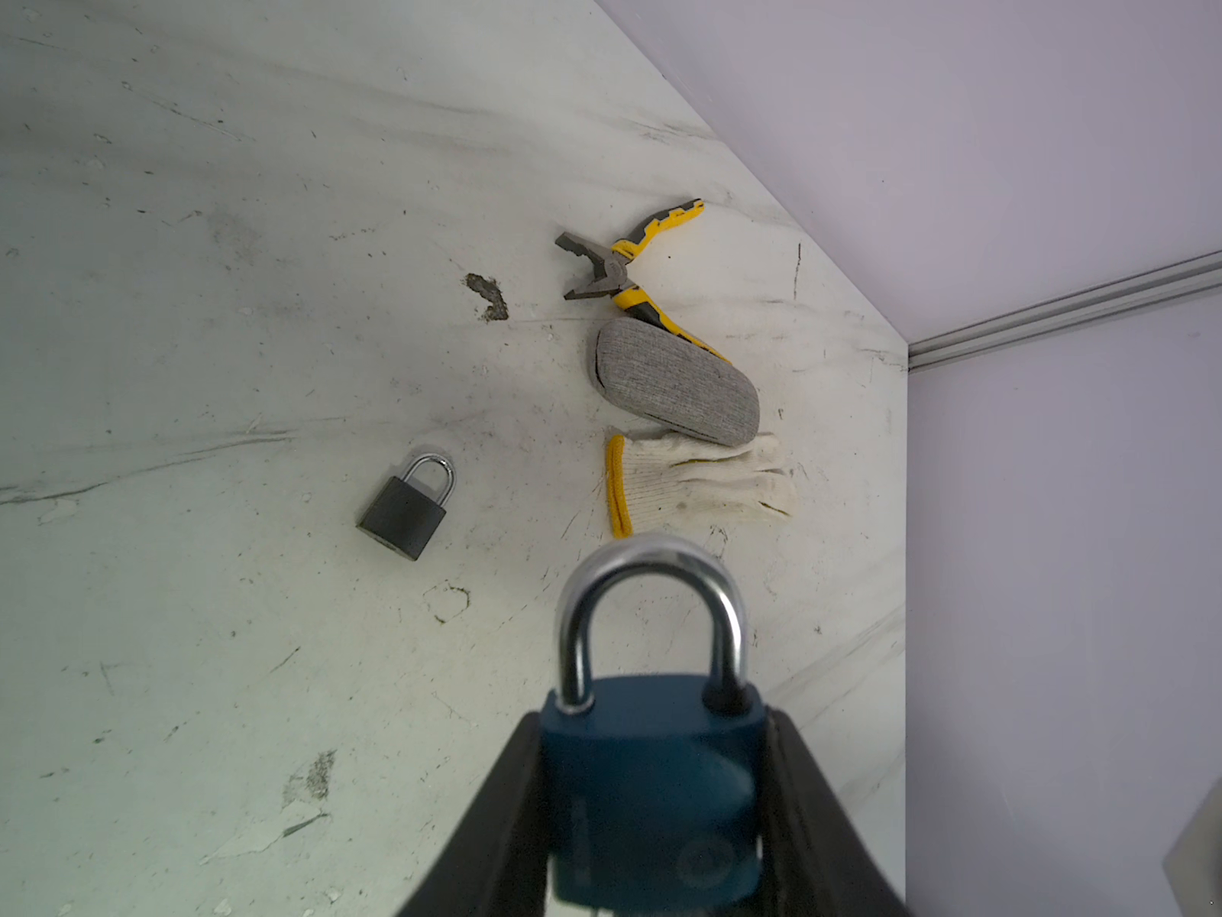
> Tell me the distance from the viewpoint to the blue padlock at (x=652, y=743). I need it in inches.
roughly 3.2 inches
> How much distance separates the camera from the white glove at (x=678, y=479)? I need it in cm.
roughly 38.4 centimetres
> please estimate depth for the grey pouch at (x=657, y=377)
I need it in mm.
roughly 355 millimetres
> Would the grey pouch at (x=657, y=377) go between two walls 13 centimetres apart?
yes
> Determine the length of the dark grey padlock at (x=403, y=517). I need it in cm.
roughly 5.3 centimetres
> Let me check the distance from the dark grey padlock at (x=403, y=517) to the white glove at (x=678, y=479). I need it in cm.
roughly 19.0 centimetres
